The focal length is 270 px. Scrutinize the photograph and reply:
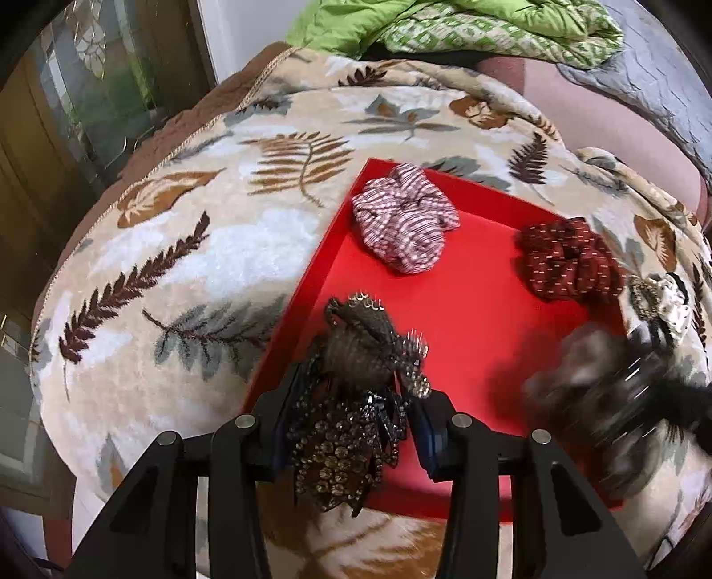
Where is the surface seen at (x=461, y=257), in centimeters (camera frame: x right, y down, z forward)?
(8.2, -3.1, 19.7)

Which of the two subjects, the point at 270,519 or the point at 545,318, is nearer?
the point at 270,519

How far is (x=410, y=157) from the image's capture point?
27.4 centimetres

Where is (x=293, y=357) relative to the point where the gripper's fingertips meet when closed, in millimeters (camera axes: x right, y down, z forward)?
(-35, 0, 24)

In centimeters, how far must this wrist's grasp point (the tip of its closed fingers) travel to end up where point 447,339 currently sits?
6.8

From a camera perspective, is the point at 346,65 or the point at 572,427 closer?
the point at 572,427

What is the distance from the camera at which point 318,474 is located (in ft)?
0.264

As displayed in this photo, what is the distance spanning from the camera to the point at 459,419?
0.075m

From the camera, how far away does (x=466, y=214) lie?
22.3 cm

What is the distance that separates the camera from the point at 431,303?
0.579ft

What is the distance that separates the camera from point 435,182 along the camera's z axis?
0.698 feet

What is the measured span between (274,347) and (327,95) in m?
0.427

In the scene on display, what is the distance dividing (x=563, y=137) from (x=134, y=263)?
73.3 centimetres

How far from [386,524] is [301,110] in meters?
0.496

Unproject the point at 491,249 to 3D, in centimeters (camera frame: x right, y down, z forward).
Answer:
(11.2, -4.0, 20.3)

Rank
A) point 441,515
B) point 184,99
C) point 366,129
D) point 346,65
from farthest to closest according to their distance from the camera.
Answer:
1. point 184,99
2. point 346,65
3. point 366,129
4. point 441,515

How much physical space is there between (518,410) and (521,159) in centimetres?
33.4

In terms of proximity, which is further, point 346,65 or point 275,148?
point 346,65

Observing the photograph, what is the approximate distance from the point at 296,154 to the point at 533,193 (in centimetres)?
28.0

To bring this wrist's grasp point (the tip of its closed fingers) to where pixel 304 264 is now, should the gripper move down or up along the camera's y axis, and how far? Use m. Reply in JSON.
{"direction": "up", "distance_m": 0.059}

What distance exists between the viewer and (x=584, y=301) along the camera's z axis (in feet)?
0.574

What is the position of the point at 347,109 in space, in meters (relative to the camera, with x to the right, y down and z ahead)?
(-0.011, -0.298, 0.361)

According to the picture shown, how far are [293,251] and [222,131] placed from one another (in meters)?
0.316

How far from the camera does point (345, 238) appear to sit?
20.2cm

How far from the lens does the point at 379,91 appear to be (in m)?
0.363

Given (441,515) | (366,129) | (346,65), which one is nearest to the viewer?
(441,515)

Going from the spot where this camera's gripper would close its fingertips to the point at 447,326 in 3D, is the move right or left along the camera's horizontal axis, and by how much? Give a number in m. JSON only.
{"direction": "right", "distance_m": 0.060}
